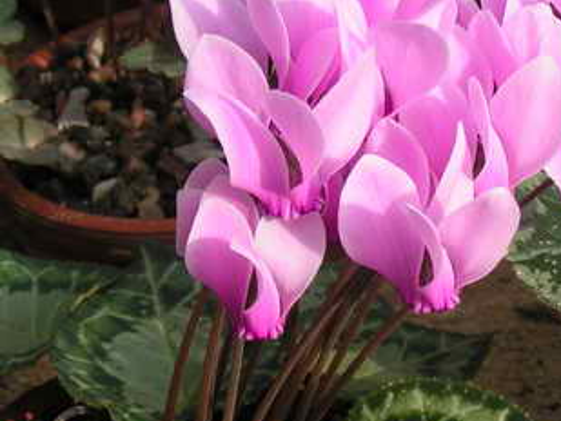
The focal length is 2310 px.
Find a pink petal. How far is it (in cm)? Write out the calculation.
Pixel: (382, 222)
Edges: (362, 156), (407, 302)
Size in the image = sqrt((407 - 362)^2 + (302 - 156)^2) = 153 px
True size ≈ 3.1 cm
Depth = focal length * true size / size in the image = 2310 * 3.1 / 153 = 46.8 cm
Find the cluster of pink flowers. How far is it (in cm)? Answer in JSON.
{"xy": [414, 91], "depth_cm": 47.3}
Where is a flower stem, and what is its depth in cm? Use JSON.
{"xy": [178, 380], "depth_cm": 54.7}
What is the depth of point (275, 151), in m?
0.461
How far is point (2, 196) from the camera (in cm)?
77.8
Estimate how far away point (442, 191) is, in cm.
45.8
